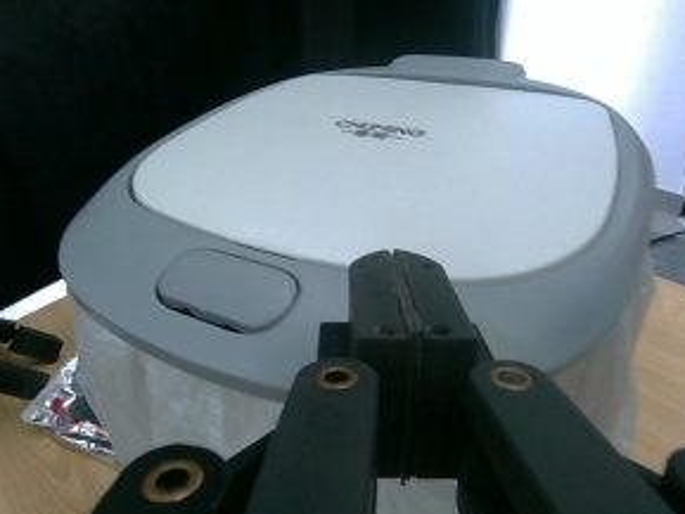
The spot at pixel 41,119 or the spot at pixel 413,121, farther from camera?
The spot at pixel 41,119
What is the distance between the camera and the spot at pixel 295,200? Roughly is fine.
164 mm
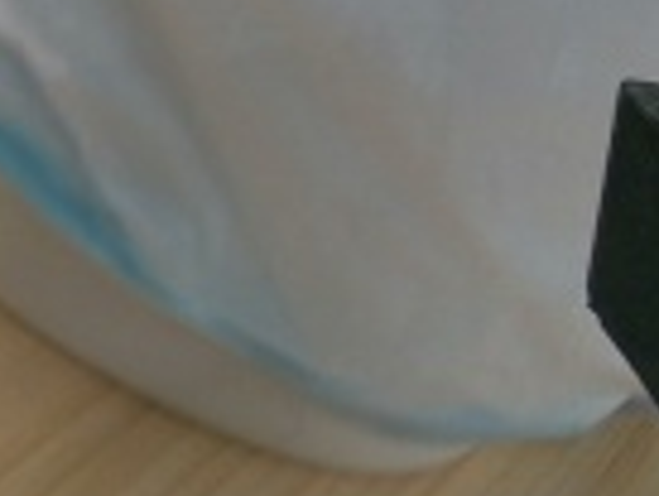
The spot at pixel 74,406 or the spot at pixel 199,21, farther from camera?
The spot at pixel 74,406
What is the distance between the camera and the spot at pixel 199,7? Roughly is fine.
148 mm
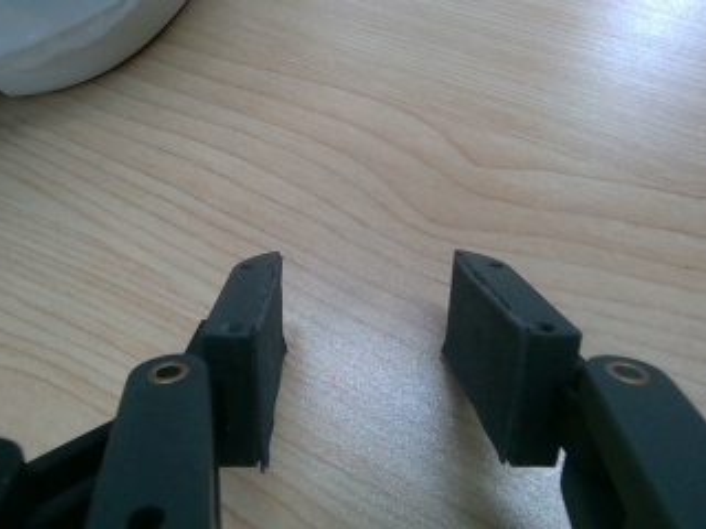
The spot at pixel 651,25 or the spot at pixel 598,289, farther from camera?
The spot at pixel 651,25
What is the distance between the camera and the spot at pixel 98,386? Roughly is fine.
109 mm
